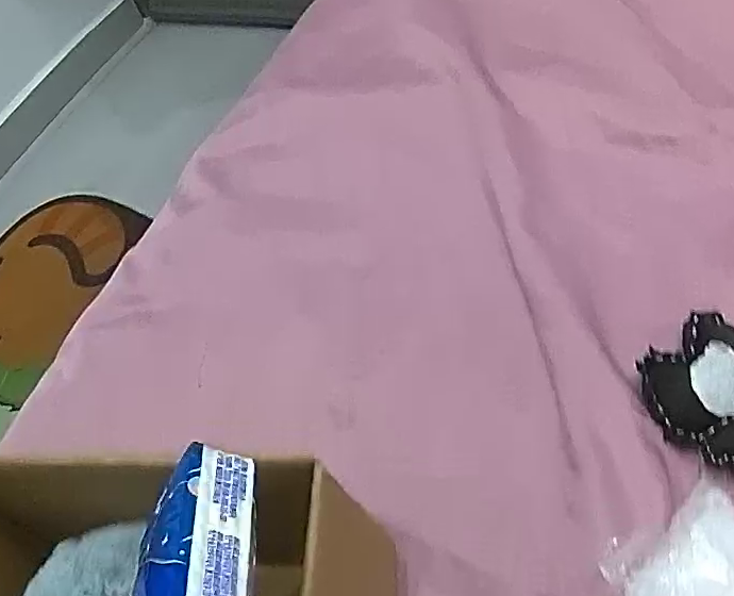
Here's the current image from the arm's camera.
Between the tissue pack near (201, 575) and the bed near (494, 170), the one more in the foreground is the tissue pack.
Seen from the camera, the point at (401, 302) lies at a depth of 14.6 inches.
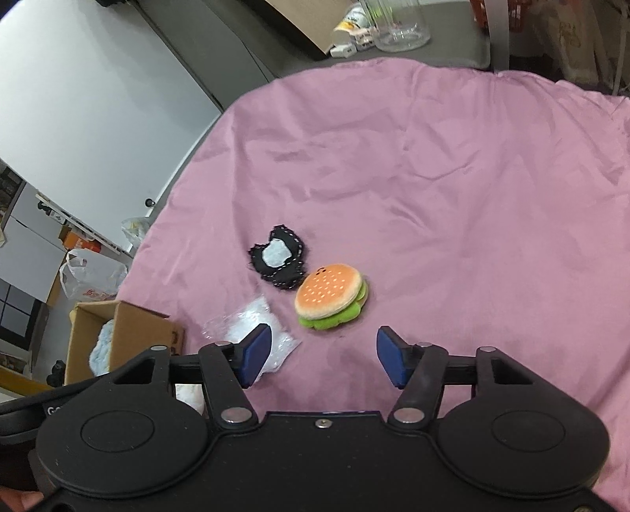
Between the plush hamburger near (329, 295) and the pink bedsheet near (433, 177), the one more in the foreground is the plush hamburger.
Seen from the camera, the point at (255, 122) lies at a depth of 16.8 inches.
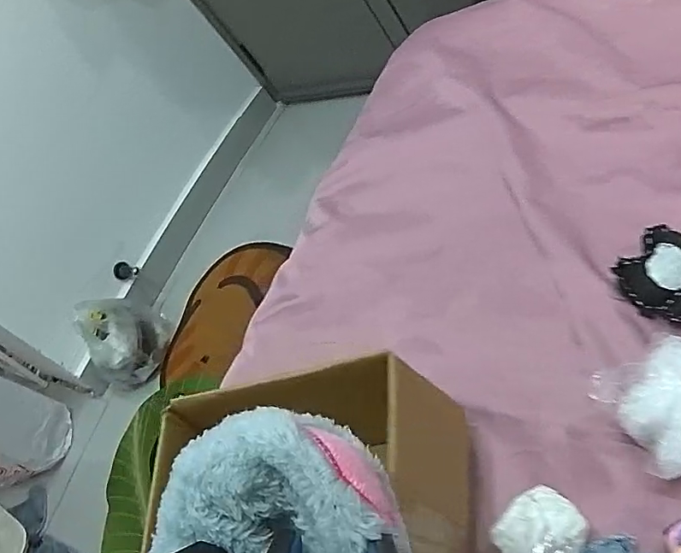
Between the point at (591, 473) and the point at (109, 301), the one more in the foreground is the point at (591, 473).
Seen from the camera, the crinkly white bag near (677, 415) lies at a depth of 10.7 inches.
